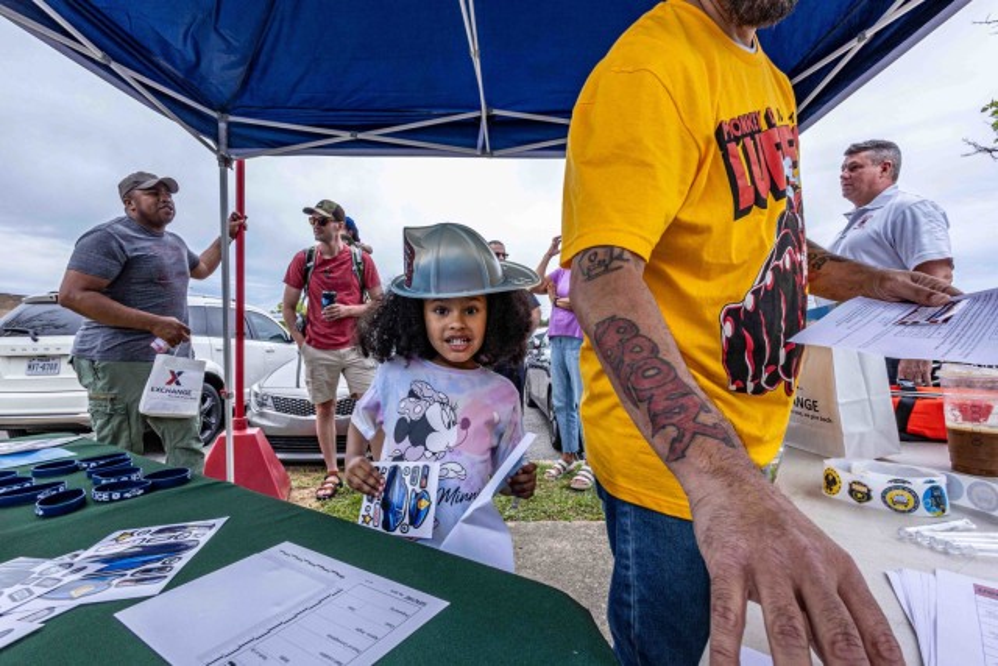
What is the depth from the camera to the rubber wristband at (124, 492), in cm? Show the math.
Edges: (91, 494), (150, 486)
Real span across the line of sight ~ 14.8 cm
Span in the image = sqrt((150 - 91)**2 + (494 - 486)**2) = 60 px
Focal length ~ 480 px
Depth = focal length * real span / span in the image = 480 * 14.8 / 60 = 118.4 cm
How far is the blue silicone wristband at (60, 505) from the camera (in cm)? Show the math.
Edges: (34, 510), (86, 496)
Real span across the line of sight ~ 12.4 cm
Span in the image = sqrt((86 - 34)**2 + (510 - 496)**2) = 54 px
Depth = focal length * real span / span in the image = 480 * 12.4 / 54 = 110.2 cm
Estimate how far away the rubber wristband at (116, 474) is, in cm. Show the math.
Edges: (91, 477), (141, 470)
Real span across the line of sight ~ 13.9 cm
Span in the image = sqrt((141 - 91)**2 + (477 - 470)**2) = 50 px
Depth = focal length * real span / span in the image = 480 * 13.9 / 50 = 133.4 cm
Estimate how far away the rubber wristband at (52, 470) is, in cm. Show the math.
Edges: (31, 473), (78, 465)
Real span across the line of sight ~ 14.1 cm
Span in the image = sqrt((78 - 31)**2 + (473 - 465)**2) = 48 px
Depth = focal length * real span / span in the image = 480 * 14.1 / 48 = 141.0 cm
